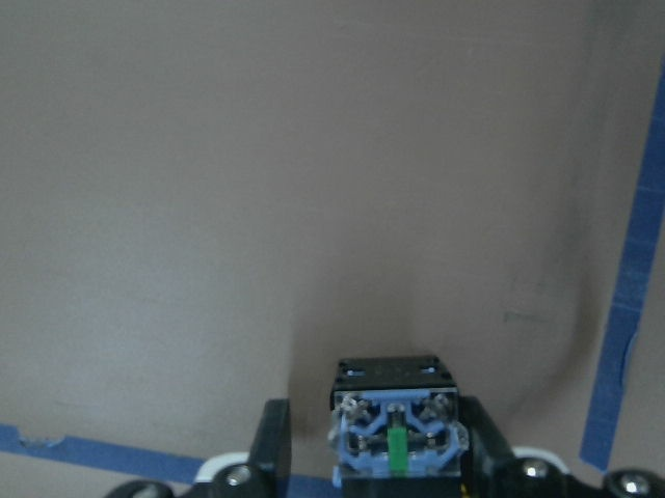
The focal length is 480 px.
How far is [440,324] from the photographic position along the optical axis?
153 millimetres

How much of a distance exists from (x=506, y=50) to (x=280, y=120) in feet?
0.234

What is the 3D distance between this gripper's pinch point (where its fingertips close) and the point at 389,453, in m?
0.036

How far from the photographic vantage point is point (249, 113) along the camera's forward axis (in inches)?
5.87

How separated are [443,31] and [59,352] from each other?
159 millimetres

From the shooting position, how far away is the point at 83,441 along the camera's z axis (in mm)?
162

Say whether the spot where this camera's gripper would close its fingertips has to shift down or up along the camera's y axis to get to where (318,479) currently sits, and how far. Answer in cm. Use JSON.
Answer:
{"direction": "down", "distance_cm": 1.8}

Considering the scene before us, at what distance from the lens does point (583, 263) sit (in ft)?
0.491

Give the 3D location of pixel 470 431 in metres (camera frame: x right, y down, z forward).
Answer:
(0.038, 0.050, 0.135)

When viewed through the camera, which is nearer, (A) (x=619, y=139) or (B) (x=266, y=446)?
(B) (x=266, y=446)

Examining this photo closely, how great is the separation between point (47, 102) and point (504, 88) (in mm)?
142

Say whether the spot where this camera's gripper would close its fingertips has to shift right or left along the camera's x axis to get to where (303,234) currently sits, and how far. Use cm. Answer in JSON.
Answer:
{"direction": "left", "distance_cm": 2.2}

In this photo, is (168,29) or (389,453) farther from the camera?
(168,29)

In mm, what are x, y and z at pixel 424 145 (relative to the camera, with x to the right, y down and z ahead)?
(28, -32, 148)

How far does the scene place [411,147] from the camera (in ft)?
0.487

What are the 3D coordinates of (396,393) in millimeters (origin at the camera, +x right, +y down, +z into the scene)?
(16, 37, 125)

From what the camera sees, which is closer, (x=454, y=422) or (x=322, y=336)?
(x=454, y=422)

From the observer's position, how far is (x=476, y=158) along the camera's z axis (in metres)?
0.148

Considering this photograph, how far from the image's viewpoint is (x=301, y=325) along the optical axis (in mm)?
155

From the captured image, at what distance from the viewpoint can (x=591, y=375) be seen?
0.153 m

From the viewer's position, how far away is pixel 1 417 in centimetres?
16.2

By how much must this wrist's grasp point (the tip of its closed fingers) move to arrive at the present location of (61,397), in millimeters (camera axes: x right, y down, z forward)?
(-103, -9, 0)

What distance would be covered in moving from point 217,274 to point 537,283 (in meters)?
0.101

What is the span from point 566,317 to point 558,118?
0.203ft

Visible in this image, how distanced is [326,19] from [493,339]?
0.112m
